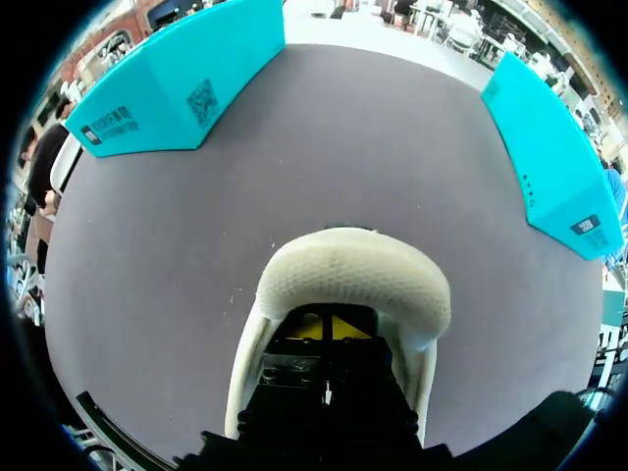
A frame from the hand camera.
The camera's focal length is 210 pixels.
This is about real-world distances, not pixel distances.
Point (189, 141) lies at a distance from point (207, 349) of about 21 cm.
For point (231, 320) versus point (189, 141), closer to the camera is point (231, 320).
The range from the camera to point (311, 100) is 21 cm.
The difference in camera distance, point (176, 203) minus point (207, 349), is 3 cm.
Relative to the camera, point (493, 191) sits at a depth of 18 cm.
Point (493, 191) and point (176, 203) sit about 35 cm from each other.
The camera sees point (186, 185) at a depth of 17 cm.
